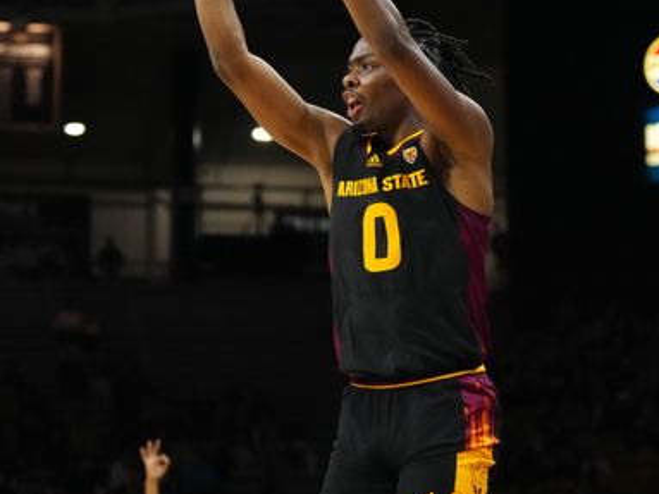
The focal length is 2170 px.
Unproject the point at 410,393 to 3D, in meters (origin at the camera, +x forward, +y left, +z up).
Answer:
(6.08, -0.23, -0.41)

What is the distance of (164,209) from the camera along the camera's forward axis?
129ft

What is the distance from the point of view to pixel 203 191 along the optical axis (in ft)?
130

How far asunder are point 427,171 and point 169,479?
24.3 m

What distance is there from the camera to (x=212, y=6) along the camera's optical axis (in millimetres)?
6578

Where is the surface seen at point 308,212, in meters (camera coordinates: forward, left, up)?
(39.26, 0.37, 0.62)

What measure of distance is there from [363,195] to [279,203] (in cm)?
3300

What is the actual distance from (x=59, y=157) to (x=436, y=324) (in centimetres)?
3451

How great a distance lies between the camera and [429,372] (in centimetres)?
608

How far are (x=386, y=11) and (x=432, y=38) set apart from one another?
714 mm

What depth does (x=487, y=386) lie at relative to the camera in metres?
6.19

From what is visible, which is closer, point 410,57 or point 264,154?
point 410,57

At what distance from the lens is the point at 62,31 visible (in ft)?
131

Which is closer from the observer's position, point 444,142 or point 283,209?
point 444,142

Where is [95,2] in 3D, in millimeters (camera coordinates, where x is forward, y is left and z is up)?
(31140, 3359, 3507)

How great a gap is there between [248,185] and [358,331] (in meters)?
33.6

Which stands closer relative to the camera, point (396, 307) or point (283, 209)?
point (396, 307)

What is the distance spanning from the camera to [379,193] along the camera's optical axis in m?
6.23

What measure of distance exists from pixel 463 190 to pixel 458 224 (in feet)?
0.33

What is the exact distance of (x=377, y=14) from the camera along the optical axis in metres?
5.88

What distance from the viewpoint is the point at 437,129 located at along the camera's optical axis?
6.06m
